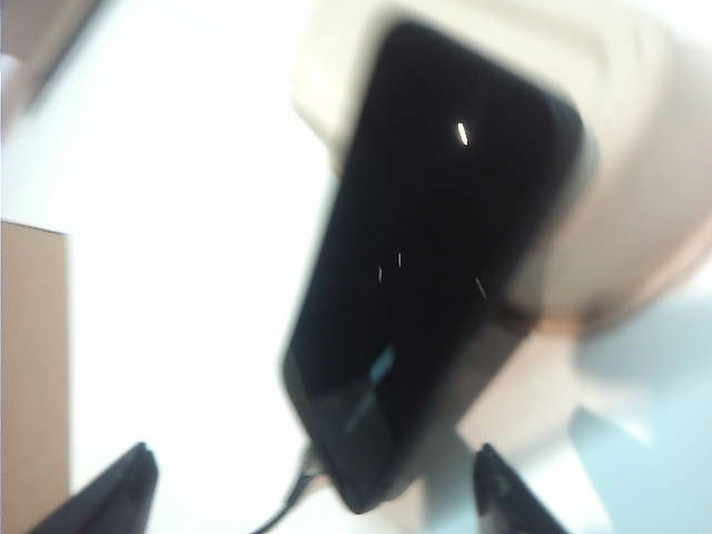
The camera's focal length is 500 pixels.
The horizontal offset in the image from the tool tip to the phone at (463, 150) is 3.5 centimetres right.
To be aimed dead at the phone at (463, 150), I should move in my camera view up.
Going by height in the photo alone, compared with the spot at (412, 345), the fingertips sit lower.
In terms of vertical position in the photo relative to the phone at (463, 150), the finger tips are further down.
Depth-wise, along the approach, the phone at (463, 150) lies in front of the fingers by 7.4 centimetres.
